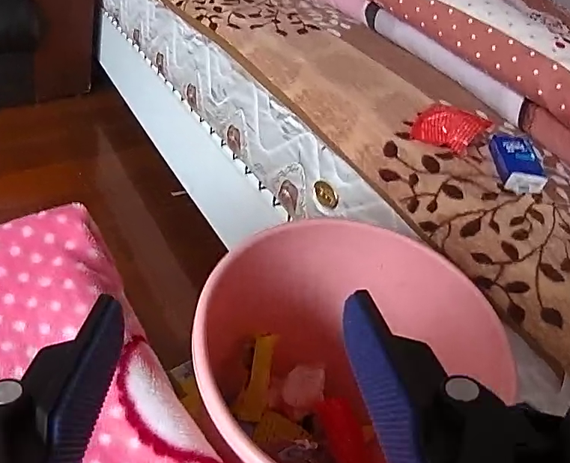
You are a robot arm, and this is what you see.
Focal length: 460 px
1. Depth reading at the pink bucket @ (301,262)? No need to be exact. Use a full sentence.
The estimated depth of the pink bucket @ (301,262) from the camera is 363mm.
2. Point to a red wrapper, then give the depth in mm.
(451,129), 505mm
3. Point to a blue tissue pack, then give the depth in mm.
(516,162), 480mm
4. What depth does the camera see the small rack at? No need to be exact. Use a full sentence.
This photo doesn't show any small rack.
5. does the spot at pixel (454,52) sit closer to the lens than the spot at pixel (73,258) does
No.
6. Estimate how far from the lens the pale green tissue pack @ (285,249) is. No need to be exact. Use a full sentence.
I can't tell, because I don't see any pale green tissue pack.
